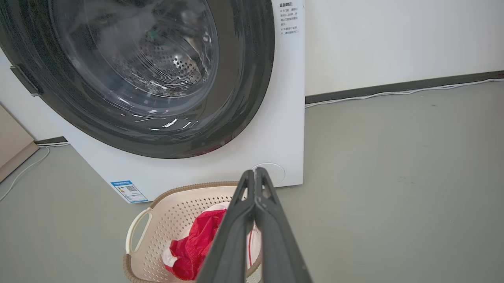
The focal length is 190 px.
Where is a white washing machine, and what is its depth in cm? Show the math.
Location: (163, 121)
Endpoints: (37, 101), (303, 101)
Span in pixels = 303 - 37 = 266 px
True span ≈ 61.1 cm
Distance = focal length × true span / span in pixels = 190 × 61.1 / 266 = 43.6 cm
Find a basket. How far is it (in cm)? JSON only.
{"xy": [174, 210], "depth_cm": 54.8}
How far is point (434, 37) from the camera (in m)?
0.76
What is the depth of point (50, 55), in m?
0.38
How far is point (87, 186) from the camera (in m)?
0.84
